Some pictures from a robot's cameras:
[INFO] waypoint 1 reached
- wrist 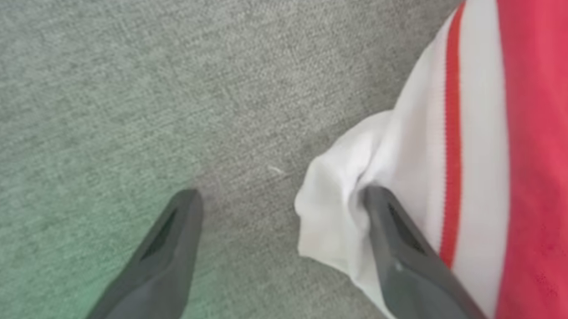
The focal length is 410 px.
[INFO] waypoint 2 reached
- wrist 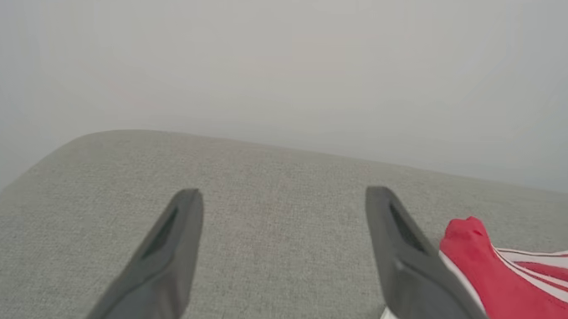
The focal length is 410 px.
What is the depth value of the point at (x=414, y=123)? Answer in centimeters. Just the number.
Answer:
62.2
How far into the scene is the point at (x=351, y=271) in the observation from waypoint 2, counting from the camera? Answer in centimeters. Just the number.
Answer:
31.1
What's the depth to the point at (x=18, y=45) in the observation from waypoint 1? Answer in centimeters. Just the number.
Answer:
11.2
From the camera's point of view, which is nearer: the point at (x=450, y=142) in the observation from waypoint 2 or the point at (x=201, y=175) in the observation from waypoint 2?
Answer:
point at (x=201, y=175) in the observation from waypoint 2
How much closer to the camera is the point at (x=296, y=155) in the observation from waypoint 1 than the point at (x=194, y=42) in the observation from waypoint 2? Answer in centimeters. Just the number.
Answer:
46.4
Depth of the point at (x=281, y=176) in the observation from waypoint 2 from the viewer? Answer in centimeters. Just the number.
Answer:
41.5
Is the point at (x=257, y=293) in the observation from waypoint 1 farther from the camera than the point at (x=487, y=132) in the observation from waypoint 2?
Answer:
no
